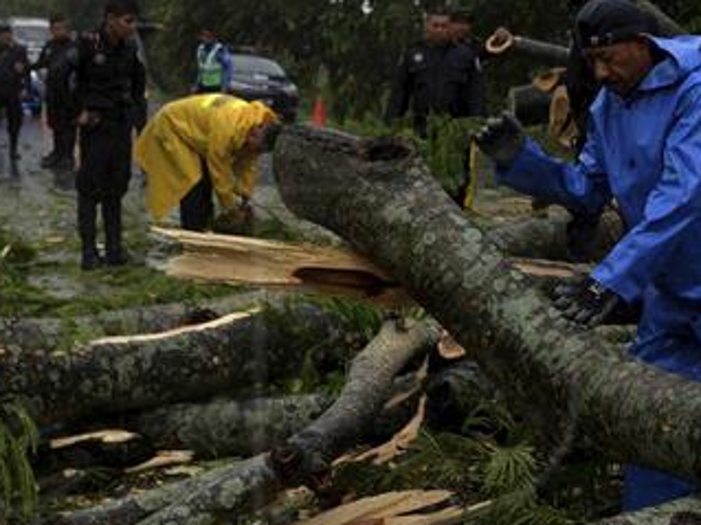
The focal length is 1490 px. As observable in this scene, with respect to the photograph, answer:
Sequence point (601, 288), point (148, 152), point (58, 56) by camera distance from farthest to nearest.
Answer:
point (58, 56)
point (148, 152)
point (601, 288)

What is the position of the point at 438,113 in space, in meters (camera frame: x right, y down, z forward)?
(0.66, -1.12, 11.22)

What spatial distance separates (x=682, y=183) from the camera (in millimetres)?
4248

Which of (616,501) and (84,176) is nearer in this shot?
(616,501)

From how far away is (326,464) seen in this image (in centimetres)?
446

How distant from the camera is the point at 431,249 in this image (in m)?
4.34

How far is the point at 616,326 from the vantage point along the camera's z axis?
5241mm

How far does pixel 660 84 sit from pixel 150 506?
200 cm

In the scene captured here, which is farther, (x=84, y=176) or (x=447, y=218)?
(x=84, y=176)

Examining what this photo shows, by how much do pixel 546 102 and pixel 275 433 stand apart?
12.5 feet

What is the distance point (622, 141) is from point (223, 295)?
10.0 ft

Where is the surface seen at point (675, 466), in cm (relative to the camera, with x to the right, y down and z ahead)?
(84, 53, 379)

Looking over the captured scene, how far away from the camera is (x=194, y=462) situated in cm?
536

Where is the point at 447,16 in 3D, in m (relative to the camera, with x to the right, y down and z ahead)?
(0.76, -1.92, 11.67)

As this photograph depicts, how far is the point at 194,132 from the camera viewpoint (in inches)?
361

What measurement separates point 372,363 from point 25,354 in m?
1.22

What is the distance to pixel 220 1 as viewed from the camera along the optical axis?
35.9 metres

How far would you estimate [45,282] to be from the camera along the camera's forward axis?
29.1 feet

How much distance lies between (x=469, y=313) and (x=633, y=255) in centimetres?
50

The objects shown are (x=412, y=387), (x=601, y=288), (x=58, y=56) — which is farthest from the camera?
(x=58, y=56)

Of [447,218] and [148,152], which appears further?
[148,152]

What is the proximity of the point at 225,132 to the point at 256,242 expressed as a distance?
4.38 m

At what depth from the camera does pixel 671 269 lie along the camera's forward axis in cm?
446
